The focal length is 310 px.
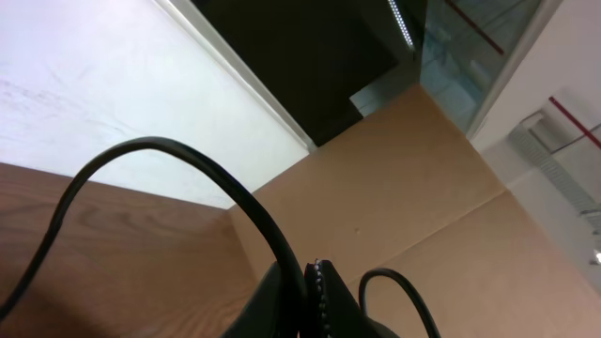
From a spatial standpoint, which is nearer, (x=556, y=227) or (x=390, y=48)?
(x=390, y=48)

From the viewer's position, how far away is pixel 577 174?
8.138ft

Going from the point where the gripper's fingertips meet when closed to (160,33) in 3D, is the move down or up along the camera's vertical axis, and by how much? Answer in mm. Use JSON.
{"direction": "up", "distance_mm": 228}

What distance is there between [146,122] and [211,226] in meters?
0.456

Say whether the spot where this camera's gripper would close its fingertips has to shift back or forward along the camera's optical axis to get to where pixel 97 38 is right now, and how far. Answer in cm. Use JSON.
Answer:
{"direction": "forward", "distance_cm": 29.7}

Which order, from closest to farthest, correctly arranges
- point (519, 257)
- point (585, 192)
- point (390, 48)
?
1. point (519, 257)
2. point (390, 48)
3. point (585, 192)

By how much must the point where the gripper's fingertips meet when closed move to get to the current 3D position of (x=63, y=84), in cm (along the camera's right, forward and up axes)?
(-32.7, 31.9, 15.1)

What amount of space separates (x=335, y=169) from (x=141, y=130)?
594mm

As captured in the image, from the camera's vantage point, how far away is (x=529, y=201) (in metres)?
2.752

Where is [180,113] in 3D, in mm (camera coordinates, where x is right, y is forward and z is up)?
(-232, 578, 107)

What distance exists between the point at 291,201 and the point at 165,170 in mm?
433

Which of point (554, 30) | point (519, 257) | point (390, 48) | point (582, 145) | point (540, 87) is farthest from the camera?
point (582, 145)

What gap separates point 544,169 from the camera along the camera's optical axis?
273.4cm

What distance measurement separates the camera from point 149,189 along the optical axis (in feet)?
2.409

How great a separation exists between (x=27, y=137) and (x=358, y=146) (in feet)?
2.603

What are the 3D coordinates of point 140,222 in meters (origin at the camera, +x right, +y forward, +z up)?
(-0.355, 0.664, -0.116)

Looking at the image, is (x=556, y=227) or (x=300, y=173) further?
(x=556, y=227)

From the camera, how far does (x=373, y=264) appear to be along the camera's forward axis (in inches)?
35.15

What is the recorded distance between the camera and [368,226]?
0.919 metres

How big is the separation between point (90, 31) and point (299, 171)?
0.723m

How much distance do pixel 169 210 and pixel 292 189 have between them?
396 mm

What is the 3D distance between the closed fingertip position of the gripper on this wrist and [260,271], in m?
0.959

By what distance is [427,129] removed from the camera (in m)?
0.916

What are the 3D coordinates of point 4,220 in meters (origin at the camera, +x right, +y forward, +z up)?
(-0.419, 0.424, -0.072)

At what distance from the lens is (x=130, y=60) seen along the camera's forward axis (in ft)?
1.445

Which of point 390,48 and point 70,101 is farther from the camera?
point 390,48

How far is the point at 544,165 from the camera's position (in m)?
2.709
